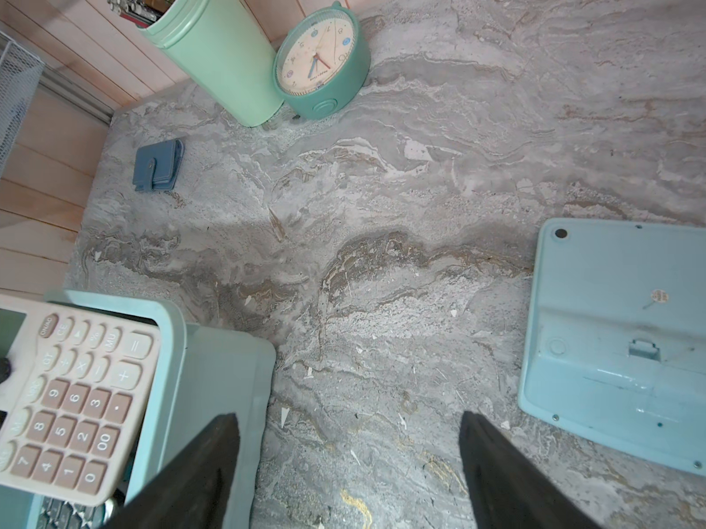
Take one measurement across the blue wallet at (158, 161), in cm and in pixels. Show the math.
Actual span: about 8.3 cm
Edge pixels: (154, 191), (161, 141)
Span in the image = sqrt((161 - 154)^2 + (191 - 141)^2) = 50 px
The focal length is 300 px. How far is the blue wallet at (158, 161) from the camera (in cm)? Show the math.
Depth = focal length * actual span / span in the image = 300 * 8.3 / 50 = 49.8 cm
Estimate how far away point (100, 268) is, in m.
0.534
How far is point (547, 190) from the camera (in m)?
0.256
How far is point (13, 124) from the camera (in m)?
0.508
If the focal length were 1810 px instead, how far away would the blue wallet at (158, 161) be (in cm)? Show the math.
Depth = focal length * actual span / span in the image = 1810 * 8.3 / 50 = 300.5 cm
